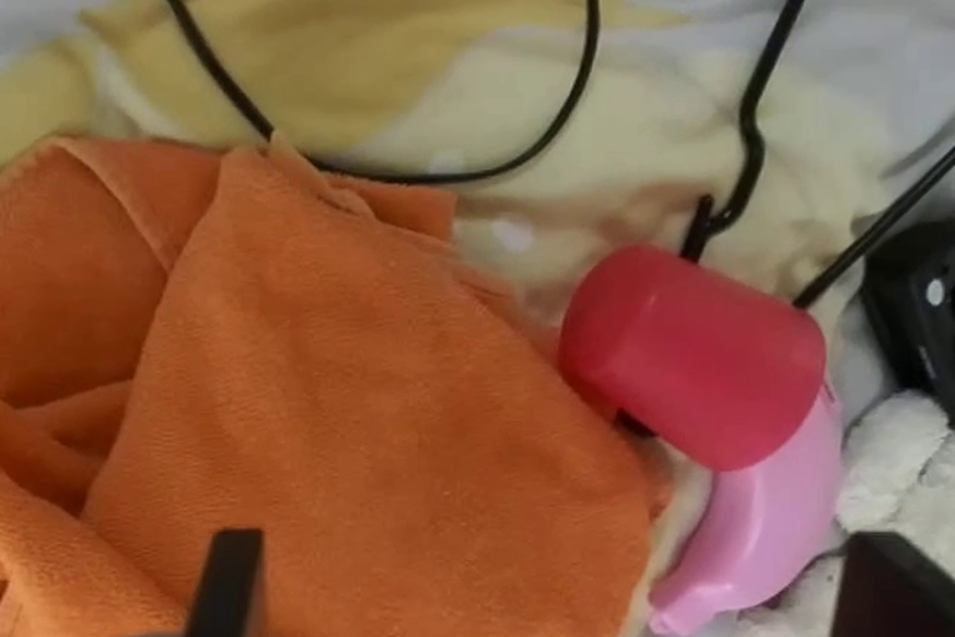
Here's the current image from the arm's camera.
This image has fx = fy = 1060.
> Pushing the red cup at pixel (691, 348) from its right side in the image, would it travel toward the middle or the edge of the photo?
the middle
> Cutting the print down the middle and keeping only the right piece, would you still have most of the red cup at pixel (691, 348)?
yes
